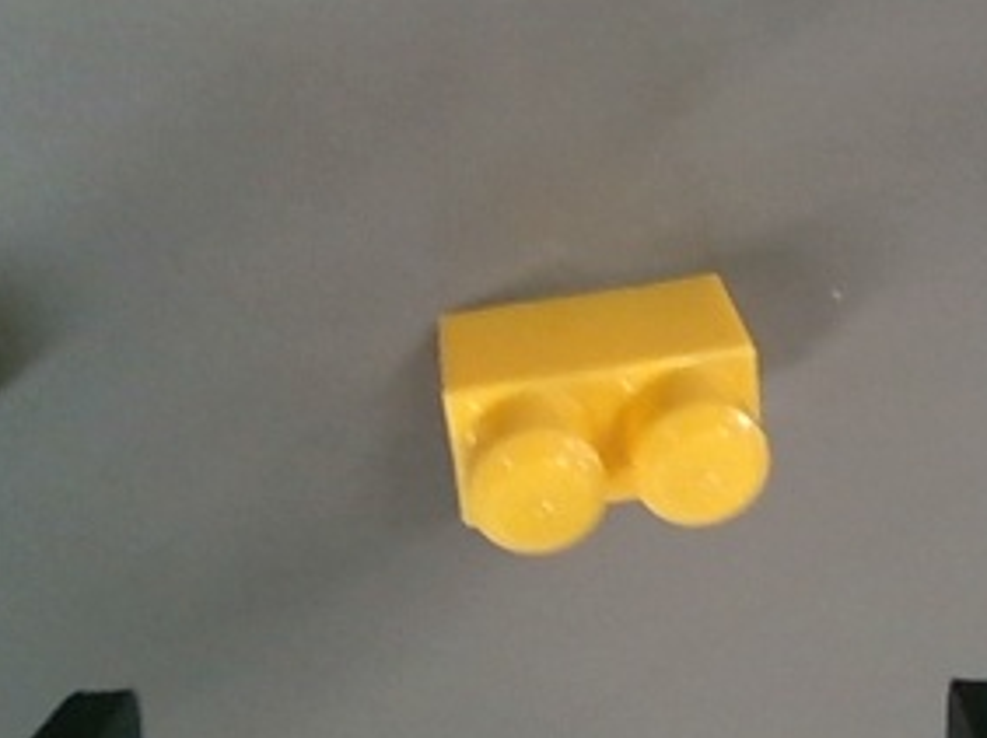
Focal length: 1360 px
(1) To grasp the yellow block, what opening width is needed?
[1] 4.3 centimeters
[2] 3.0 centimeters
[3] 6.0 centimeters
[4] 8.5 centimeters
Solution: [3]
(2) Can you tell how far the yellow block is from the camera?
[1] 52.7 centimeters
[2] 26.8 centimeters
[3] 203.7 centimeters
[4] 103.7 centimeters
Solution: [2]
